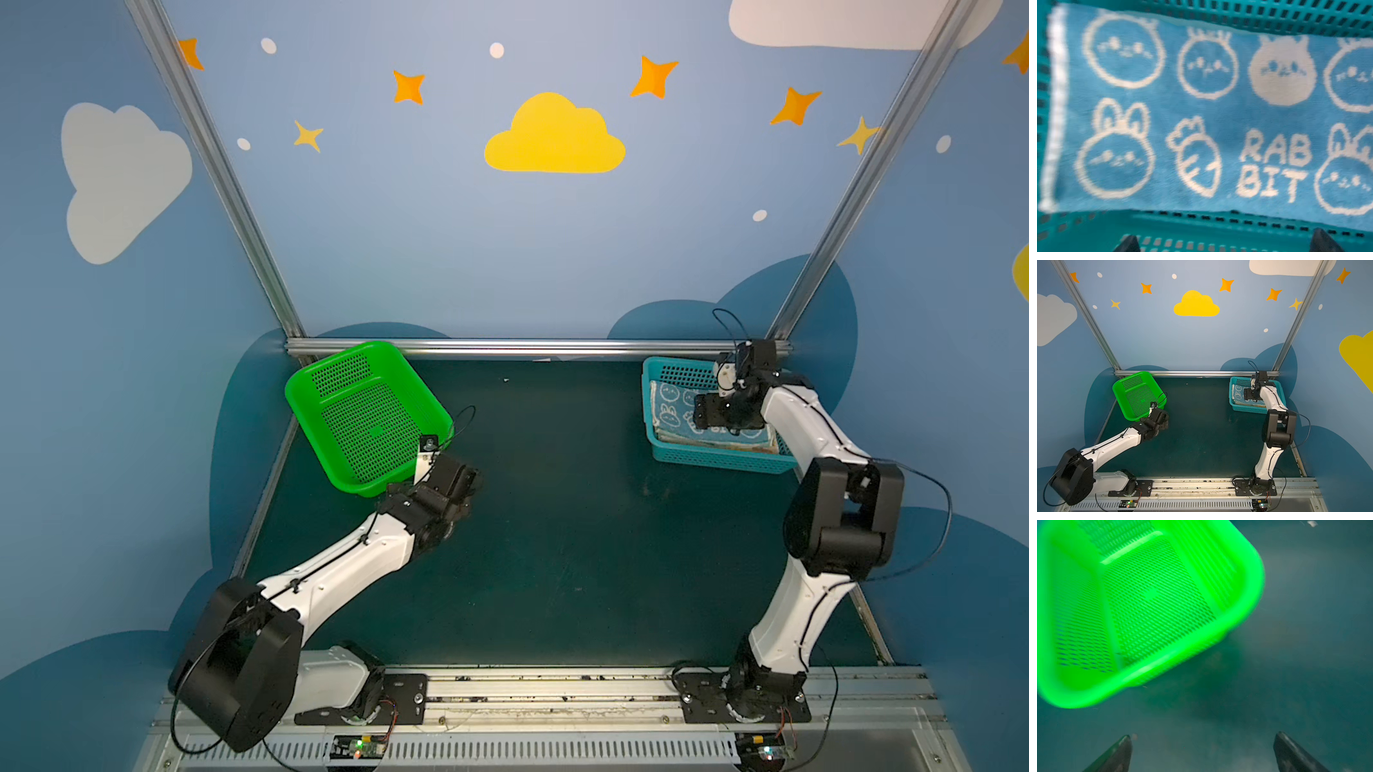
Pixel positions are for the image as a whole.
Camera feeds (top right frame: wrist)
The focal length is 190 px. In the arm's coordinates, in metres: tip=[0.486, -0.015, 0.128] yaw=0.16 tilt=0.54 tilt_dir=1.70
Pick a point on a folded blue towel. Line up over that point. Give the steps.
Folded blue towel: pixel (1208, 119)
Where the gripper would land: (1213, 210)
Gap right in the image ≈ -0.004 m
Gap up in the image ≈ 0.068 m
Image right, in the arm's axes = (cos(yaw), sin(yaw)) = (cos(0.16), sin(0.16)) = (0.987, 0.159)
Image up, in the arm's axes = (-sin(yaw), cos(yaw)) = (-0.159, 0.987)
Move = gap right × image right + gap up × image up = -0.004 × (0.987, 0.159) + 0.068 × (-0.159, 0.987) = (-0.015, 0.066) m
Target = tip + move = (0.486, -0.015) + (-0.015, 0.066) = (0.471, 0.051) m
Length of the move = √((-0.015)² + 0.066²) = 0.068 m
Lined up before moving (within 0.02 m)? 0.068 ≥ 0.02, so no
